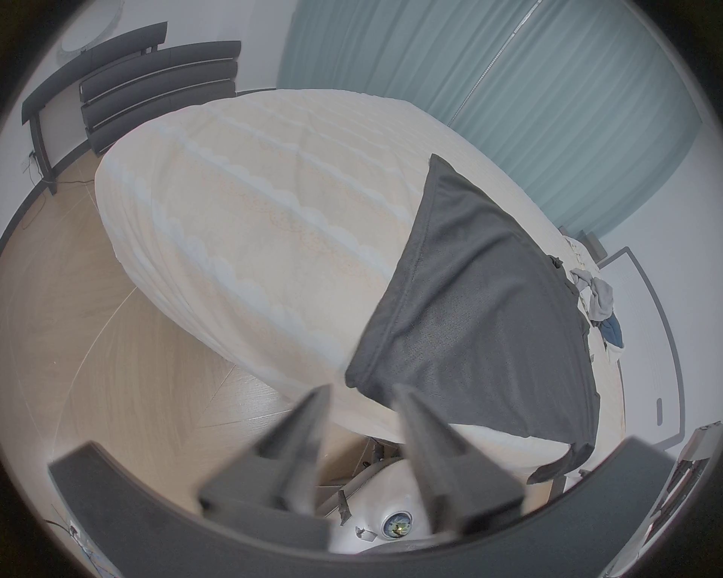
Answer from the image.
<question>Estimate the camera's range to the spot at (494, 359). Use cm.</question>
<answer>The depth is 14.5 cm.</answer>
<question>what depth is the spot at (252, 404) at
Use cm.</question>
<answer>39.8 cm, roughly.</answer>
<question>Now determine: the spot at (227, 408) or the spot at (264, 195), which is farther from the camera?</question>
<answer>The spot at (227, 408) lies farther out.</answer>
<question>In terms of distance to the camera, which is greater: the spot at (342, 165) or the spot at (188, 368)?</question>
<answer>That's the spot at (188, 368).</answer>
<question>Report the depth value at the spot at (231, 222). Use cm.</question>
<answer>That's 12.3 cm.</answer>
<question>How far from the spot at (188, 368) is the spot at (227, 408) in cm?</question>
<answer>14.0 cm</answer>
